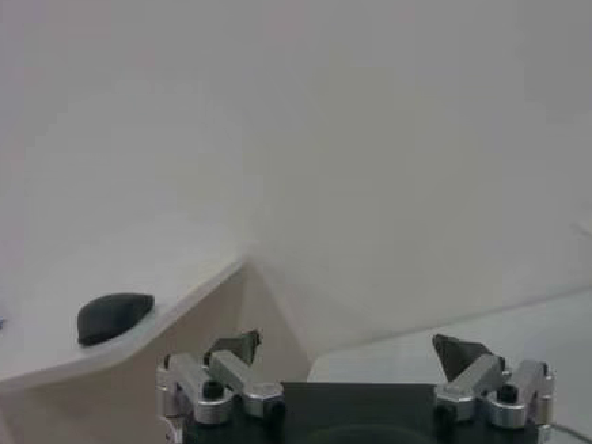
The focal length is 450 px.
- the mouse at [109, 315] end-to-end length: 84 millimeters
